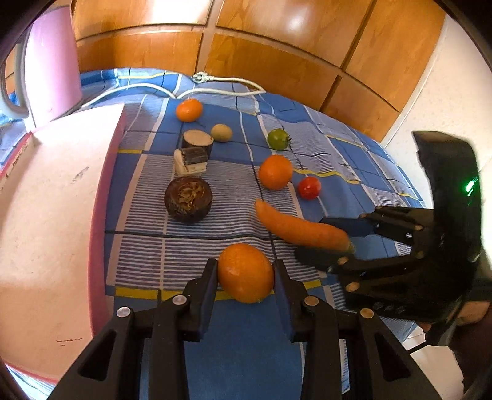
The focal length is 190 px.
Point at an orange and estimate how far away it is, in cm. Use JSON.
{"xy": [245, 272], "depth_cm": 10.5}
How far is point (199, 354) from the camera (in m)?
0.094
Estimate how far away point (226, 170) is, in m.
0.210
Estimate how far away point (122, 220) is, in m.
0.133
